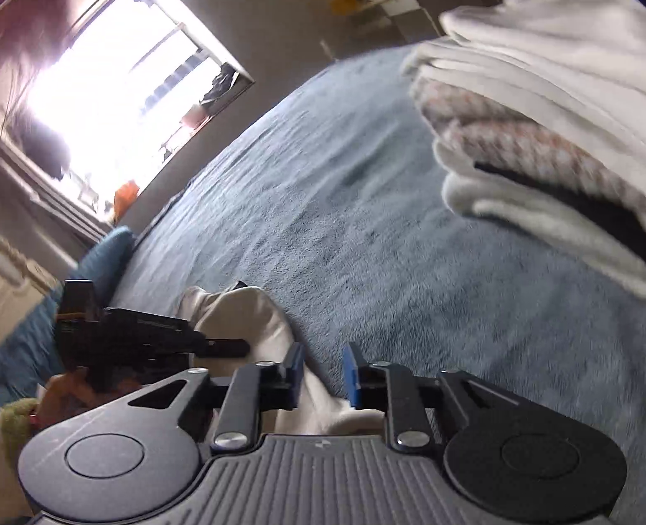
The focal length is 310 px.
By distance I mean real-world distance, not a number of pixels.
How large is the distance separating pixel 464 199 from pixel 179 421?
0.869 feet

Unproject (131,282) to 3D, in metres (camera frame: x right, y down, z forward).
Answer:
(-0.648, 0.062, 0.925)

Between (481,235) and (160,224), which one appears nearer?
(481,235)

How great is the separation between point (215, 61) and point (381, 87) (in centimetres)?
223.5

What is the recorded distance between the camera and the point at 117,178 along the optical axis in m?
2.209

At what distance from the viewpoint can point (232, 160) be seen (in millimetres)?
1027

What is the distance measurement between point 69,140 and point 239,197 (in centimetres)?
246.3

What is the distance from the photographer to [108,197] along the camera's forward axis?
2033 millimetres

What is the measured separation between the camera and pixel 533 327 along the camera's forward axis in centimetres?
16.9

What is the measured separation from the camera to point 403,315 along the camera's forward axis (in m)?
0.244

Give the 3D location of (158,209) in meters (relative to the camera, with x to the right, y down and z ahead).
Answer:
(-1.097, -0.367, 1.888)

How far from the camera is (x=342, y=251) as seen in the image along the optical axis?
349mm

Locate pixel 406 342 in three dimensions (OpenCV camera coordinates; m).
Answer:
(0.063, 0.060, 0.226)

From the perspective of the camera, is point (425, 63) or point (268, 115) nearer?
point (425, 63)

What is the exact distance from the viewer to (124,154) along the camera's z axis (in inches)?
87.84

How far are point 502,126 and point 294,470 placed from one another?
7.23 inches

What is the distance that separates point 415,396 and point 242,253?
1.509ft

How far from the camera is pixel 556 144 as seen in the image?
0.114 m

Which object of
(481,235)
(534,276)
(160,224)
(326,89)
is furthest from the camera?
(160,224)

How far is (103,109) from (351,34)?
81.97 inches

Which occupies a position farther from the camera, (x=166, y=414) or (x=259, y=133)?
(x=259, y=133)

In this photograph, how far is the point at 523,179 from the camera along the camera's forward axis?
0.540ft

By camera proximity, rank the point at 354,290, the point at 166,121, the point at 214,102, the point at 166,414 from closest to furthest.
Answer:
the point at 166,414
the point at 354,290
the point at 214,102
the point at 166,121
